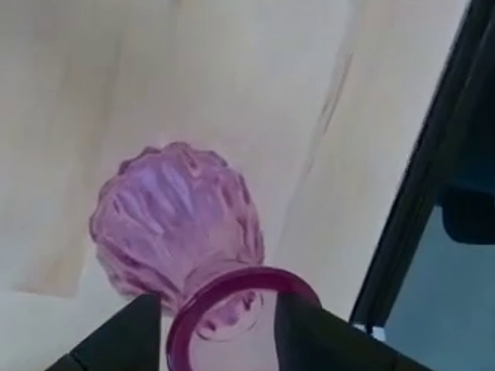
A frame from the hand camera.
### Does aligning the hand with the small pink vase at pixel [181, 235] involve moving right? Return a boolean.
False

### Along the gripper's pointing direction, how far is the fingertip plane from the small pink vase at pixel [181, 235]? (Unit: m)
0.038

